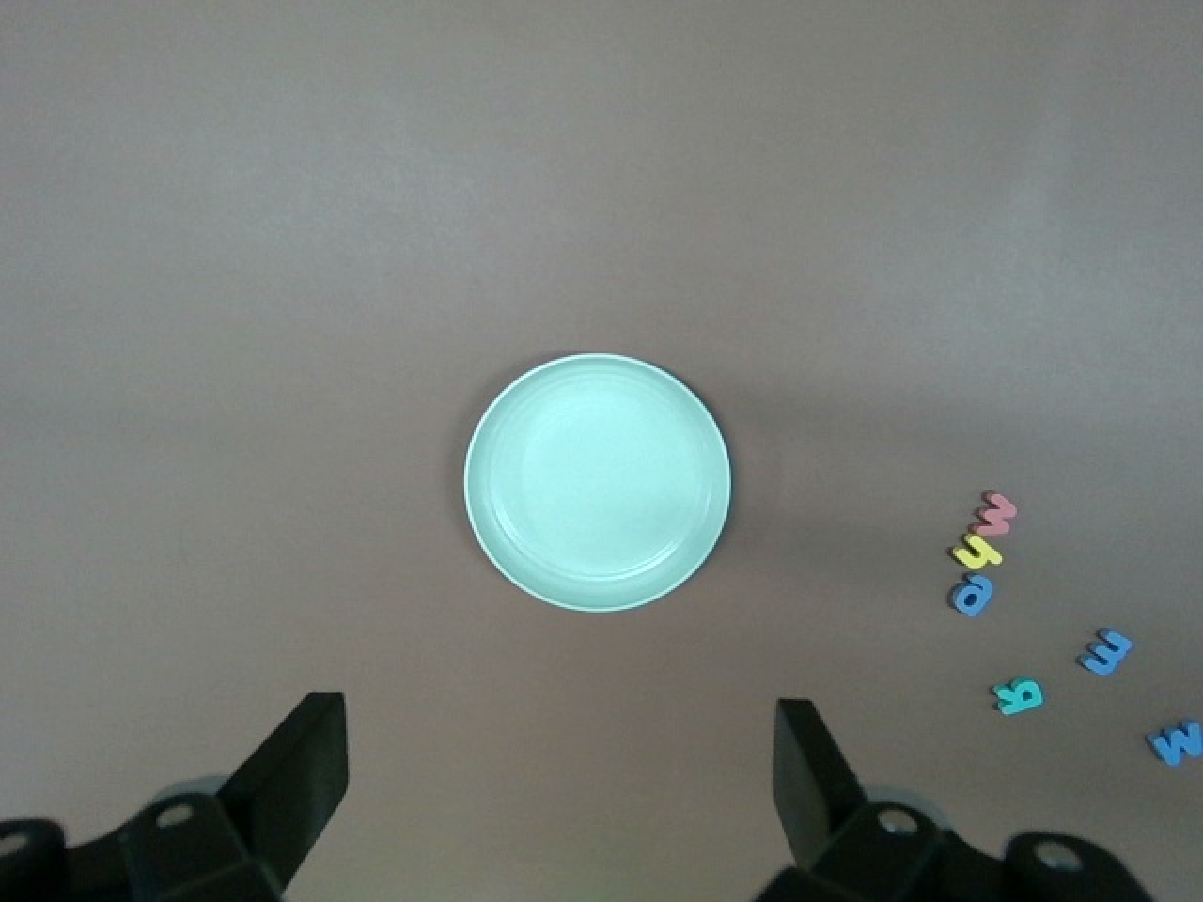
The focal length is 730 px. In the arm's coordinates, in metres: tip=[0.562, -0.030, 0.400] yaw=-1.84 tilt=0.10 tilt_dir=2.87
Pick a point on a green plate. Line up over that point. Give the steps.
Green plate: pixel (596, 485)
Going straight down, the gripper lands at: (593, 442)
Error right in the picture ≈ 0.001 m
Error up in the picture ≈ -0.035 m
Picture right, in the arm's axes = (cos(yaw), sin(yaw)) = (cos(-1.84), sin(-1.84)) = (-0.266, -0.964)
Picture up, in the arm's axes = (-sin(yaw), cos(yaw)) = (0.964, -0.266)
Move = error right × picture right + error up × picture up = 0.001 × (-0.266, -0.964) + (-0.035) × (0.964, -0.266) = (-0.034, 0.008) m
Goal = tip + move = (0.562, -0.030) + (-0.034, 0.008) = (0.528, -0.022) m
Distance to move = √((-0.034)² + 0.008²) = 0.035 m
Already lined up (within 0.02 m)? 0.035 ≥ 0.02, so no
